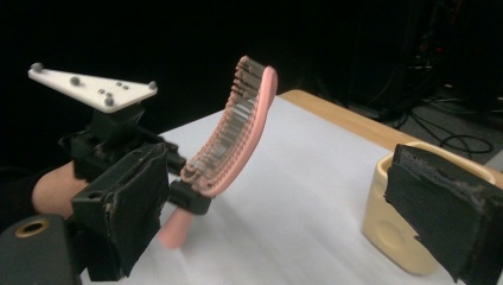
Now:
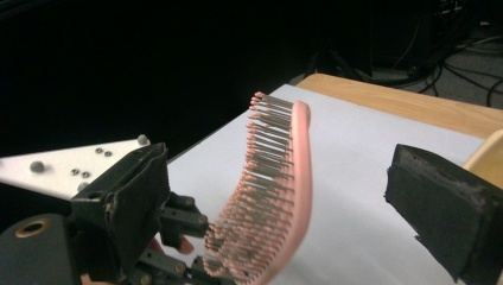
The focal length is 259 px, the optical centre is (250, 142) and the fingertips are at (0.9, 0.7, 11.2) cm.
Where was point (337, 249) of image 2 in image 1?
[281, 221]
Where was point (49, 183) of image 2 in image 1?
[82, 94]
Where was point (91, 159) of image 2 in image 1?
[113, 87]
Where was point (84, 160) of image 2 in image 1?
[108, 86]
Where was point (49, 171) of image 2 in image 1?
[82, 86]
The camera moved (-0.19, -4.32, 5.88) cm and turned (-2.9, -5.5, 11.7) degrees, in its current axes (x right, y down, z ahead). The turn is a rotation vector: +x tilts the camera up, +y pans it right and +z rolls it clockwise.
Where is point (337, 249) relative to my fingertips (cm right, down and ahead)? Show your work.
In image 1: (281, 221)
Lens distortion: small
Corrected for the turn = (281, 221) rotated by (2.9, 5.5, -11.7) degrees = (320, 198)
Shift in y = 198 - 249 = -51 px
Pixels from centre = 198 - 142 = 56 px
Depth = (focal length * move down - pixels from centre * move ahead) / shift = (259 * (-4.32) - 56 * 5.88) / (-51) = (-1118.88 - 329.28) / (-51) = -1448.16 / (-51) = 28.4 cm
Right of the camera ≈ 9.6 cm
Down from the camera ≈ 11.9 cm
Offset = (right, down, depth) - fingertips = (9.6, 11.9, 28.4) - (0.9, 0.7, 11.2) = (8.7, 11.2, 17.2) cm
Is that point where the fingertips would close? no
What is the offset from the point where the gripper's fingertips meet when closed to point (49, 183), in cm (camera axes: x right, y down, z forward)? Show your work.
In image 1: (82, 94)
Lens distortion: small
Corrected for the turn = (82, 94) rotated by (2.9, 5.5, -11.7) degrees = (107, 115)
Shift in y = 115 - 183 = -68 px
Pixels from centre = 115 - 142 = -27 px
Depth = (focal length * move down - pixels from centre * move ahead) / shift = (259 * (-4.32) - (-27) * 5.88) / (-68) = (-1118.88 - (-158.76)) / (-68) = -960.12 / (-68) = 14.1 cm
Right of the camera ≈ -11.1 cm
Down from the camera ≈ 2.3 cm
Offset = (right, down, depth) - fingertips = (-11.1, 2.3, 14.1) - (0.9, 0.7, 11.2) = (-12.0, 1.6, 2.9) cm
Is that point where the fingertips would close? no
